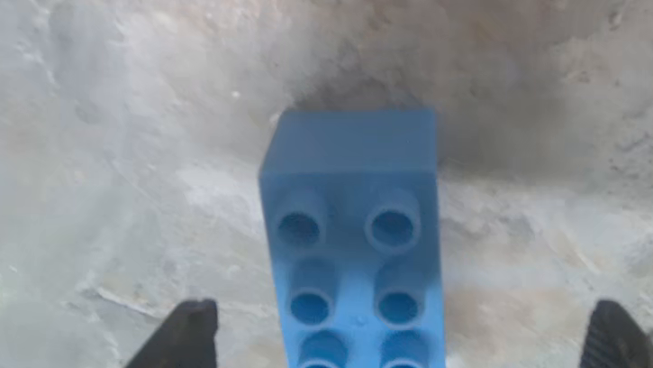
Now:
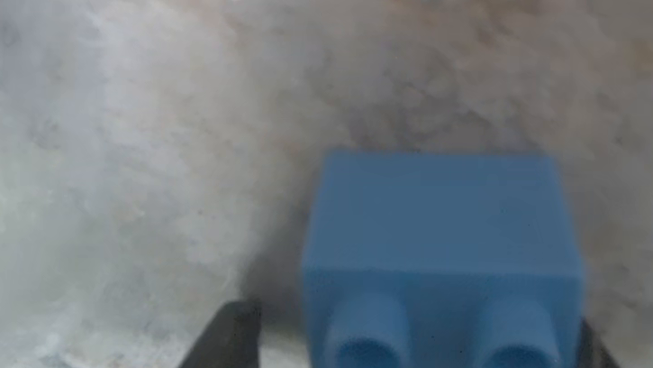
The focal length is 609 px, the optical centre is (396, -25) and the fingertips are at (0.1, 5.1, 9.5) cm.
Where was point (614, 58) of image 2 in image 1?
[460, 34]
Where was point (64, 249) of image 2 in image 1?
[100, 199]
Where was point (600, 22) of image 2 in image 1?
[447, 10]
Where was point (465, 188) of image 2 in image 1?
[367, 127]
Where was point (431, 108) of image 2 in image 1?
[345, 77]
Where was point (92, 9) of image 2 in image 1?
[119, 21]
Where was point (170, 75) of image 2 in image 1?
[170, 63]
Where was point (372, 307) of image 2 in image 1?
[302, 197]
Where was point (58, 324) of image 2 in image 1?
[95, 262]
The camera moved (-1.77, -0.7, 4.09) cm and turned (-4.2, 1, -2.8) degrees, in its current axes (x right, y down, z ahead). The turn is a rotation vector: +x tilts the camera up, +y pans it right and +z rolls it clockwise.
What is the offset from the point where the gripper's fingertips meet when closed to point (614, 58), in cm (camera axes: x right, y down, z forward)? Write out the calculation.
Match in image 1: (460, 34)
Lens distortion: small
Corrected for the turn = (460, 34) rotated by (4.2, -1, 2.8) degrees = (447, -8)
Shift in x = 447 − 614 = -167 px
Pixels from centre = 447 − 396 = 51 px
Depth = (focal length × move right − pixels from centre × move ahead) ÷ shift = (609 × (-1.77) − 51 × 4.09) ÷ (-167) = (-1077.93 − 208.59) ÷ (-167) = -1286.52 ÷ (-167) = 7.7 cm
Right of the camera = (x − centre x) × depth ÷ focal length = (614 − 396) × 7.7 ÷ 609 = 2.8 cm
Down from the camera = (y − centre y) × depth ÷ focal length = (58 − (-25)) × 7.7 ÷ 609 = 1.0 cm
From the fingertips = (right, down, depth) − fingertips = (2.8, 1.0, 7.7) − (0.1, 5.1, 9.5) = (2.7, -4.1, -1.8) cm
Is that point where the fingertips would close? no
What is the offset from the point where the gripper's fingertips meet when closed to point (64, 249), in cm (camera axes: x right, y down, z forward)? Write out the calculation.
Match in image 1: (100, 199)
Lens distortion: small
Corrected for the turn = (100, 199) rotated by (4.2, -1, 2.8) degrees = (84, 137)
Shift in y = 137 − 249 = -112 px
Pixels from centre = 137 − (-25) = 162 px
Depth = (focal length × move down − pixels from centre × move ahead) ÷ shift = (609 × (-0.7) − 162 × 4.09) ÷ (-112) = (-426.3 − 662.58) ÷ (-112) = -1088.88 ÷ (-112) = 9.7 cm
Right of the camera ≈ -5.3 cm
Down from the camera ≈ 4.1 cm
From the fingertips = (right, down, depth) − fingertips = (-5.3, 4.1, 9.7) − (0.1, 5.1, 9.5) = (-5.4, -1.0, 0.2) cm
Is that point where the fingertips would close? no
